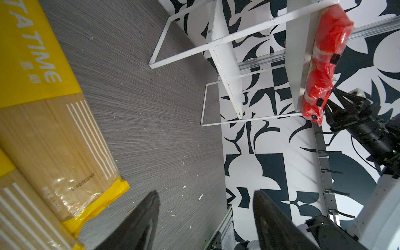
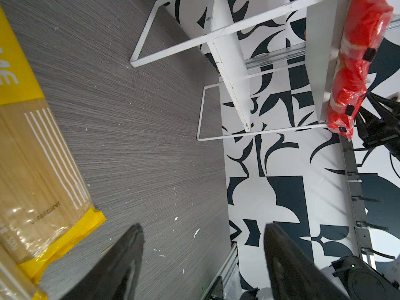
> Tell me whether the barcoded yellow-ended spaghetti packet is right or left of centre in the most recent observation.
left
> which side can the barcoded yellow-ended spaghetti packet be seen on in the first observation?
left
